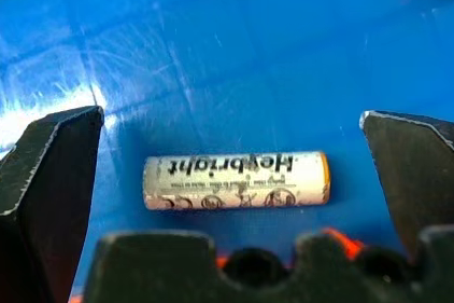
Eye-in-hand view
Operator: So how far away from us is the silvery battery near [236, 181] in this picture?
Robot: Roughly 10 cm.
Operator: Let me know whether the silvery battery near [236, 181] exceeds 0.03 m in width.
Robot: No.
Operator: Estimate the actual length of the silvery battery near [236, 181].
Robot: About 5 cm.
